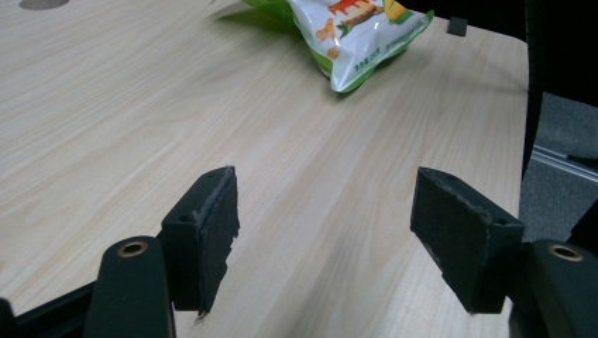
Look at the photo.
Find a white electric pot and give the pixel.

I'd need a view that shows the white electric pot, and this one doesn't.

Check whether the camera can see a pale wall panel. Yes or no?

No

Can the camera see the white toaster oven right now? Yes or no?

No

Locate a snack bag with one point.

(x=353, y=27)

